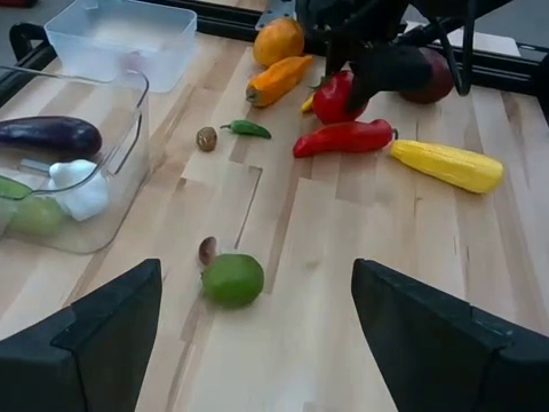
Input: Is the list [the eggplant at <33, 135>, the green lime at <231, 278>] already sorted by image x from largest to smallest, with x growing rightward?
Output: no
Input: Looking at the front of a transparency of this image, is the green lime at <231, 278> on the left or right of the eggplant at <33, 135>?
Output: right
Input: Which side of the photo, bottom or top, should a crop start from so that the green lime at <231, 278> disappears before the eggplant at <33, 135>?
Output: bottom
